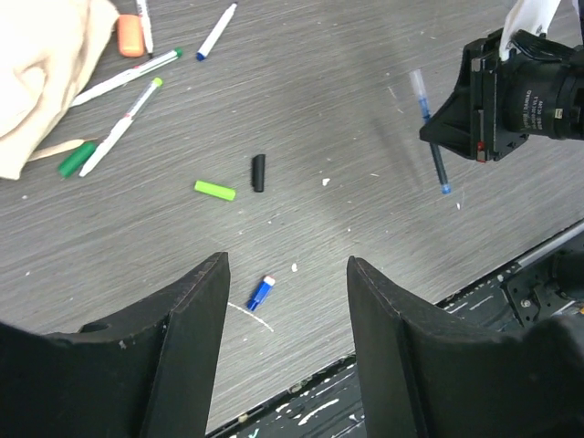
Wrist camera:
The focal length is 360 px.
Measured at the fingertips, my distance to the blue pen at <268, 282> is 233 mm.
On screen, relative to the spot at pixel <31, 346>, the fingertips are higher.
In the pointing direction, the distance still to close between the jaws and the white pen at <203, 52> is 310 mm.
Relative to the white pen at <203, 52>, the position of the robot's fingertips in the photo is lower.
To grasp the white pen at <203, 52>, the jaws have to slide left.
